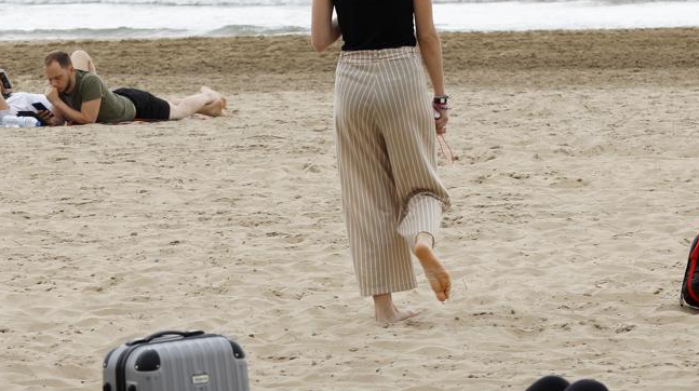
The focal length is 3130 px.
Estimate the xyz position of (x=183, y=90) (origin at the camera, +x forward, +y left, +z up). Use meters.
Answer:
(29.02, 1.54, 0.98)

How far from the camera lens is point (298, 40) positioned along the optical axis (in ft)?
121

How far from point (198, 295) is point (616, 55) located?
17270 mm

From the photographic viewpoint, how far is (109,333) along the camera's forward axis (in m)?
13.8

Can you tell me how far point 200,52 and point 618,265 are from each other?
63.6 feet

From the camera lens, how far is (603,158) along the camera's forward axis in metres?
21.3

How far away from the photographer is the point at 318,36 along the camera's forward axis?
12.9 meters

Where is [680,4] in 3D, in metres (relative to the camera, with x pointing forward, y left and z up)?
(47.02, -4.96, 2.86)

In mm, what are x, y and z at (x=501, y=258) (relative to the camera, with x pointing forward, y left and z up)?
(16389, -797, -331)

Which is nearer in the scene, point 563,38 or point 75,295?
point 75,295

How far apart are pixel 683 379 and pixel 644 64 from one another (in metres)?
18.5

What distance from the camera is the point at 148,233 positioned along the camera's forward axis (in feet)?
57.8

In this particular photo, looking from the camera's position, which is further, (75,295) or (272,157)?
(272,157)

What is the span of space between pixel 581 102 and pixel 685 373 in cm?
1375

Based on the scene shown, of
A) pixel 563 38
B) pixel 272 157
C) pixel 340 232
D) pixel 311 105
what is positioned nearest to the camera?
pixel 340 232

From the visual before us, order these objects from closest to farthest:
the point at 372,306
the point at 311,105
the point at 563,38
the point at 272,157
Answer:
the point at 372,306, the point at 272,157, the point at 311,105, the point at 563,38

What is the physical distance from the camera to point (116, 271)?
52.2 ft

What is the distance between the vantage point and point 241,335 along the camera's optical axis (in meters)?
13.7

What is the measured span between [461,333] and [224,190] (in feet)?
20.9

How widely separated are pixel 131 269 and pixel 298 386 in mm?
3793

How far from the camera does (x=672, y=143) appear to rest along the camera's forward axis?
72.3 ft

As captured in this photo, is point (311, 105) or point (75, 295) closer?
point (75, 295)

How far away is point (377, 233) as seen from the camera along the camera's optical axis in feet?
44.3
